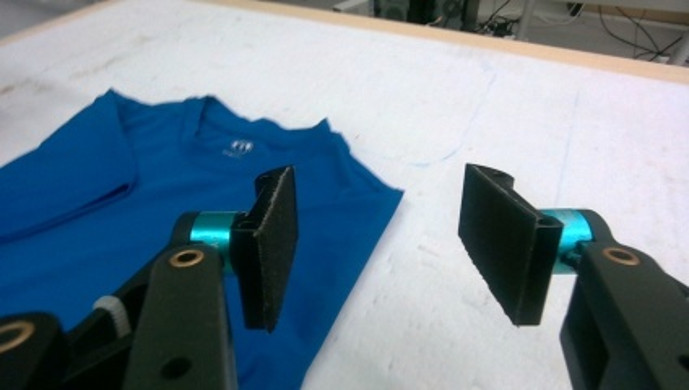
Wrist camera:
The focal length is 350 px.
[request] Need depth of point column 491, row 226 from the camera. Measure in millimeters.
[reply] 93 mm
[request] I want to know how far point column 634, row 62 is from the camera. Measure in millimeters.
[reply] 334 mm
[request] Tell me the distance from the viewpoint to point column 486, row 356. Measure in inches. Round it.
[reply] 6 in
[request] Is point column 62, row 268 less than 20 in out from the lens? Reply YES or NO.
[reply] YES
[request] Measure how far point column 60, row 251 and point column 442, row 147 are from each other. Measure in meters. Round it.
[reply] 0.27 m
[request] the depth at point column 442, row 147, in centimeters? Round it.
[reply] 27 cm
